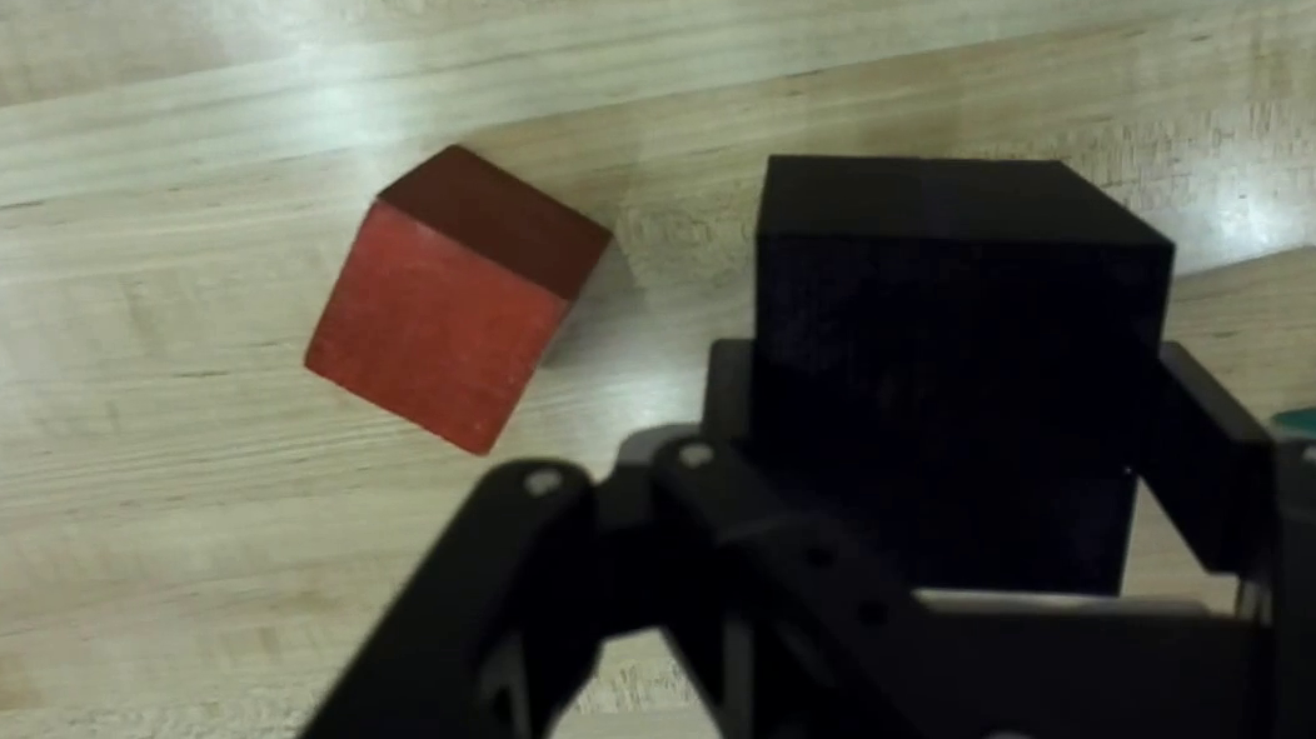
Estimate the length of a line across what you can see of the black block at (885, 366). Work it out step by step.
True size ≈ 5.9 cm
Opposite edges: (754, 359), (1124, 381)
Apparent size = sqrt((1124 - 754)^2 + (381 - 359)^2) = 371 px
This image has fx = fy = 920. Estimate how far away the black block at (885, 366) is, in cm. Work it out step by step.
Depth = focal length * true size / apparent size = 920 * 5.9 / 371 = 14.6 cm
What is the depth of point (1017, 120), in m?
0.24
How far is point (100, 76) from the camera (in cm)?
24.9
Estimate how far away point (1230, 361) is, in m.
0.26
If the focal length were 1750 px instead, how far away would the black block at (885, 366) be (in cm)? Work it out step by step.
Depth = focal length * true size / apparent size = 1750 * 5.9 / 371 = 27.8 cm
